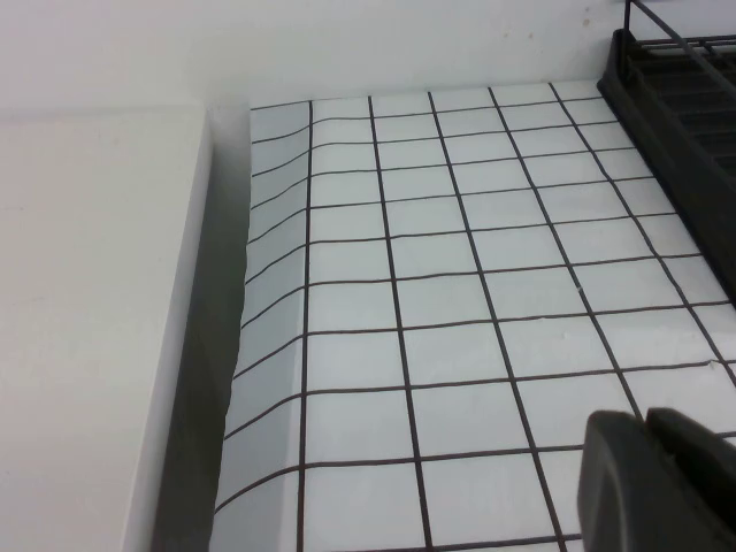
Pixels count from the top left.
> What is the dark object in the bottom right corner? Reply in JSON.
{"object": "gripper finger"}
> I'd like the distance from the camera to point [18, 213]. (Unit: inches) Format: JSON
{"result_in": 18.3}
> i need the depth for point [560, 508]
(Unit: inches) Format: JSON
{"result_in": 10.8}
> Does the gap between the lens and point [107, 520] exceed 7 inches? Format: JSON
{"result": true}
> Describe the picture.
A white surface marked with a dark grid lies between a plain white panel on the left and a black rack-like object at the upper right, with part of a dark gripper in the bottom right corner.
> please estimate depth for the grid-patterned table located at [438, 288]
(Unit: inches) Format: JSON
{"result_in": 14.7}
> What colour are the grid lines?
The grid lines are black.
